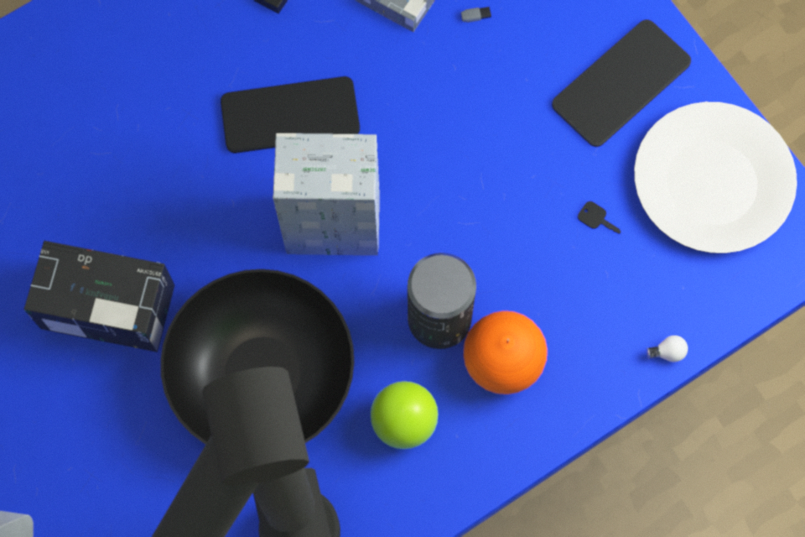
The camera sees the ball located at 404,414 at a depth of one hundred forty-six centimetres.
The camera sees the point at 581,425 at a depth of one hundred fifty-three centimetres.
The camera sees the USB stick located at 475,14 at a depth of one hundred sixty-six centimetres.
The camera sees the phone located at 288,112 at a depth of one hundred sixty-two centimetres.
The camera sees the point at 693,23 at a depth of two hundred forty-three centimetres.
The camera sees the point at 595,207 at a depth of one hundred fifty-nine centimetres.
From the lens, the point at 259,304 is about one hundred fifty-five centimetres away.
The image puts the point at 693,121 at a depth of one hundred sixty-one centimetres.
